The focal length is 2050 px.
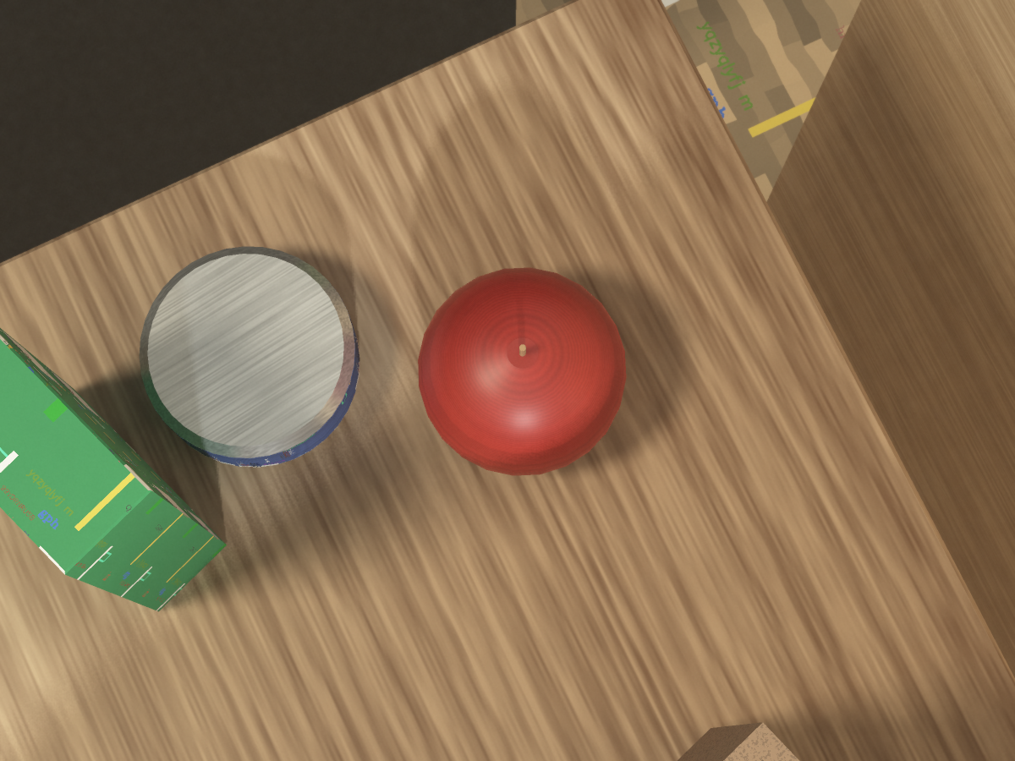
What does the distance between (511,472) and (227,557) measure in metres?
0.12

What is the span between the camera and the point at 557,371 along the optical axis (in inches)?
30.03

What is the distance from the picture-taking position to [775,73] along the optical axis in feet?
5.34

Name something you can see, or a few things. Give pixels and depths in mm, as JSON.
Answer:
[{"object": "box", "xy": [90, 490], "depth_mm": 650}]

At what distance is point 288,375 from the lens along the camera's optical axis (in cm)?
80.1

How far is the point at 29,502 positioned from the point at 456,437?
0.611ft

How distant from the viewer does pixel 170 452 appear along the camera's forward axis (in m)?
0.83

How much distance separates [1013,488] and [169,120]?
55.8cm

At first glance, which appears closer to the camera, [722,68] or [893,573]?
[893,573]

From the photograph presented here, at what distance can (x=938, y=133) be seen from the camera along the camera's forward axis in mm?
1098

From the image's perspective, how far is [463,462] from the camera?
2.724 feet

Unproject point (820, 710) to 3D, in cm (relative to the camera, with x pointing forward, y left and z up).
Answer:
(81.2, -12.4, -13.1)

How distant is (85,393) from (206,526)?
0.08 m

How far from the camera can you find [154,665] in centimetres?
81.6

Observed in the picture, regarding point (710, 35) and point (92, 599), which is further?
point (710, 35)

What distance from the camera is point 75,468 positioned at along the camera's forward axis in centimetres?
65.2

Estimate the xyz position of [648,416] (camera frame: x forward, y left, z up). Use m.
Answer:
(0.833, -0.057, -0.015)

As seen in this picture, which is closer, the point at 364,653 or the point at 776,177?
the point at 364,653
